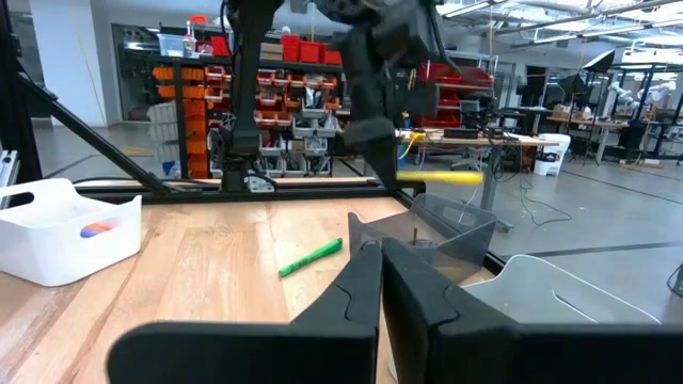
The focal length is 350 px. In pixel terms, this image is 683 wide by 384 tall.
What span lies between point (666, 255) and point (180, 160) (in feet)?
12.54

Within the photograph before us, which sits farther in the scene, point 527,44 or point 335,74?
point 527,44

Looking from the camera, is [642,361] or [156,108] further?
[156,108]

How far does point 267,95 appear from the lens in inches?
91.89

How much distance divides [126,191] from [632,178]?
20.997ft

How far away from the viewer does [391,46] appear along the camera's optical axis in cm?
40.8

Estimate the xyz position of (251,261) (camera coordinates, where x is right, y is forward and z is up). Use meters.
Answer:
(-0.131, 0.504, -0.098)

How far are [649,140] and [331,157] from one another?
212.44 inches

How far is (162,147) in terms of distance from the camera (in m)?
2.61

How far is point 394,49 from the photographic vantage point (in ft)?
1.34

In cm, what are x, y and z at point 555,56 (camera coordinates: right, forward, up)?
(327.1, 525.9, 211.5)

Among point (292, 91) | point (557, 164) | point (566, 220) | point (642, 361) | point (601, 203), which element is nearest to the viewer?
point (642, 361)

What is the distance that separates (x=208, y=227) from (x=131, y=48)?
503.5 cm

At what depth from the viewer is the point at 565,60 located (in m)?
5.30

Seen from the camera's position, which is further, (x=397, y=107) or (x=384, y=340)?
(x=397, y=107)

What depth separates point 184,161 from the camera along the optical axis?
255.4 centimetres

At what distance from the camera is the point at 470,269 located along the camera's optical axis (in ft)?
1.63

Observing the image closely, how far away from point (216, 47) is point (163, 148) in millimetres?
849

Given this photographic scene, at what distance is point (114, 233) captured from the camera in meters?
0.46

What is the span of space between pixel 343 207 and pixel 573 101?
18.259 feet

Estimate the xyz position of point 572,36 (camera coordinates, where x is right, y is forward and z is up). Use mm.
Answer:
(3362, 5000, 2293)

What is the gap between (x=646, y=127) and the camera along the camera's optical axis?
497.8 centimetres

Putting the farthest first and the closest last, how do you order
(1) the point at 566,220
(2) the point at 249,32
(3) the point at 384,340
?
(1) the point at 566,220, (2) the point at 249,32, (3) the point at 384,340
